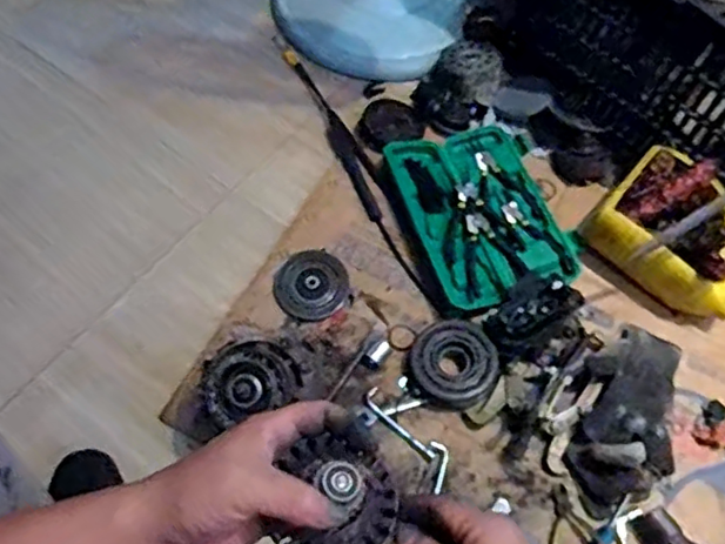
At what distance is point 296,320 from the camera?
985 millimetres

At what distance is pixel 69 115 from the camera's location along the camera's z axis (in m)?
1.24

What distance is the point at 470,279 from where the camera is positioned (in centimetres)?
98.8

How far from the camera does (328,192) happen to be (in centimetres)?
108.8

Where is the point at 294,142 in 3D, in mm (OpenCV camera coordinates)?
(-108, -204, 1108)

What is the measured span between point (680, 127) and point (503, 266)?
1.122 feet

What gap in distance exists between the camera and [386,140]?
1115 millimetres

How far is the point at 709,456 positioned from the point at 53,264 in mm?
1091

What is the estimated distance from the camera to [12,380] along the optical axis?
0.90 meters

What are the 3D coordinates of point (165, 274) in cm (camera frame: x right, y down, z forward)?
(-28.7, 0.3, 101.9)

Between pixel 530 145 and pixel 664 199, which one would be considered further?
pixel 530 145

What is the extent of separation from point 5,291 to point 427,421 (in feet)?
2.65

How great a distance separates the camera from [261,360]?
0.75 metres

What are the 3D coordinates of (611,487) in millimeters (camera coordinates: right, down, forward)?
(305, 264, 864)

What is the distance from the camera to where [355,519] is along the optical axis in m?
0.42

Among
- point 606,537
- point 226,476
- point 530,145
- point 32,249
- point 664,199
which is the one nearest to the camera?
point 226,476

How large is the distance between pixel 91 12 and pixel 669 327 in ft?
3.63

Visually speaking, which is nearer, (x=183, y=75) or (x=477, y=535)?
(x=477, y=535)

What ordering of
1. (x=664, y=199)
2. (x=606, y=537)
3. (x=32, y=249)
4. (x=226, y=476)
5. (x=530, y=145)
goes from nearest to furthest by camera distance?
(x=226, y=476), (x=606, y=537), (x=664, y=199), (x=530, y=145), (x=32, y=249)

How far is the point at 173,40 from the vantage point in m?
1.22

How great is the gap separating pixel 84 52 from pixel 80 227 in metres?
0.31

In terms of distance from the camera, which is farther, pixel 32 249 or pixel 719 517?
pixel 32 249

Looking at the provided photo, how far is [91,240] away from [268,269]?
437 millimetres
